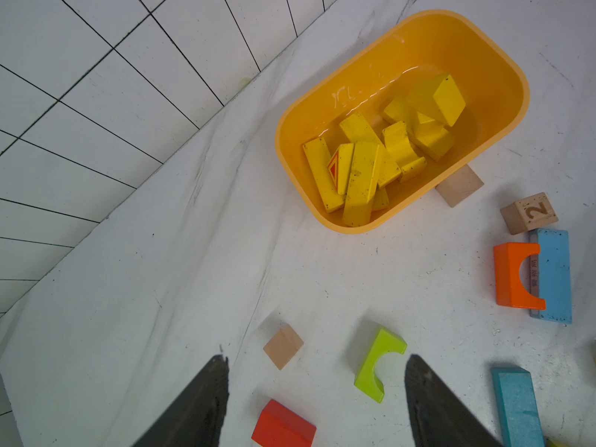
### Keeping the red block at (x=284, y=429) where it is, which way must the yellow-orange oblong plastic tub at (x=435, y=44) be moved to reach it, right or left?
left

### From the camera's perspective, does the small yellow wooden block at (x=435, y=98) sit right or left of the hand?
right

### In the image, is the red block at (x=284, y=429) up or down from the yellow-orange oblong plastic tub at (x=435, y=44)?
down

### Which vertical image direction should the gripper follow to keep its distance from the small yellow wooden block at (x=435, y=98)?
down

